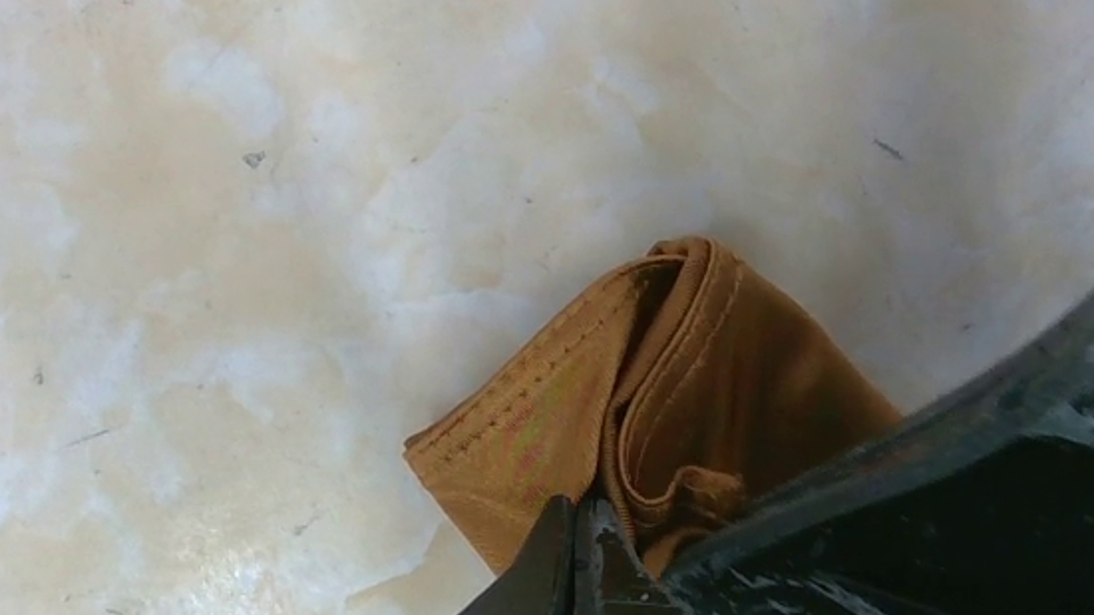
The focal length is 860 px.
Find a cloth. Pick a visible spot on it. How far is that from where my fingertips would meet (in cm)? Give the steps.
Where the fingertips would meet: at (579, 522), depth ~ 14.9 cm
Cloth: at (679, 395), depth ~ 15.4 cm
Forward = object depth - fingertip depth = 15.4 - 14.9 = 0.5 cm
Right of the fingertips ~ 1.8 cm
Down from the fingertips ~ -2.2 cm
Straight-line distance = sqrt(forward**2 + right**2 + down**2) = sqrt(0.5**2 + 1.8**2 + (-2.2)**2) = 2.9 cm
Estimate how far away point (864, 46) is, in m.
0.173
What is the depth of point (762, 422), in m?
0.161
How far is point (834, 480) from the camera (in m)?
0.124
